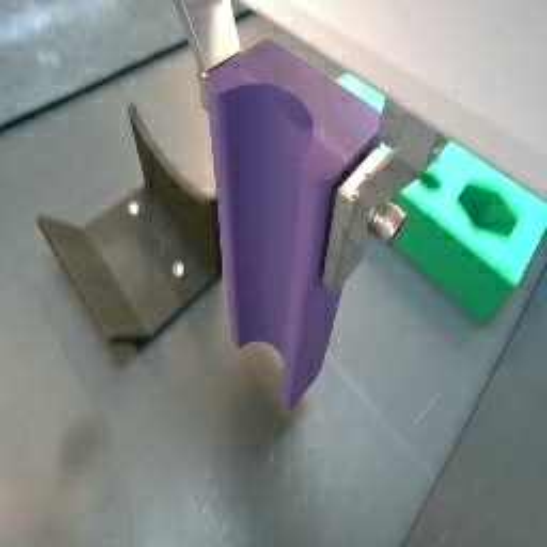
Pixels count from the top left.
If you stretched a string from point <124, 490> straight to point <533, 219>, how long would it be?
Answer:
around 14.5 inches
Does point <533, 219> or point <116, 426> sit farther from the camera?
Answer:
point <533, 219>
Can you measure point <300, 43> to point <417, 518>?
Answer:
around 19.4 inches
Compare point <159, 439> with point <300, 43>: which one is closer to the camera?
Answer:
point <159, 439>
